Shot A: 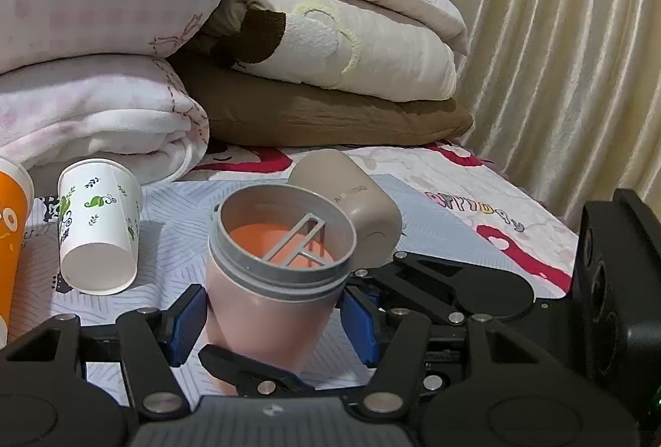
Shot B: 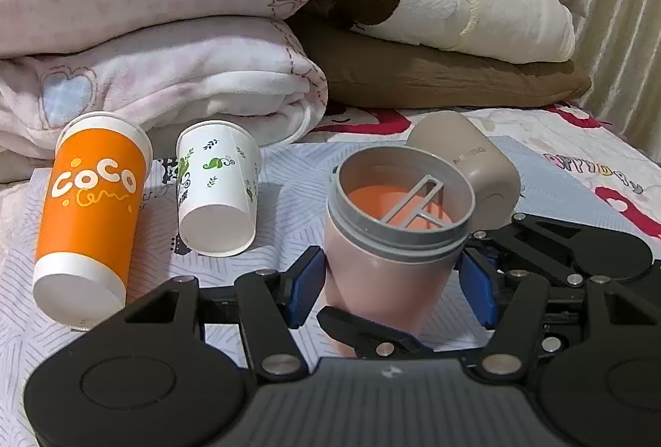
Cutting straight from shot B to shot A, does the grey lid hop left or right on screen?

left

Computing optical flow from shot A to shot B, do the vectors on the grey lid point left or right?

right

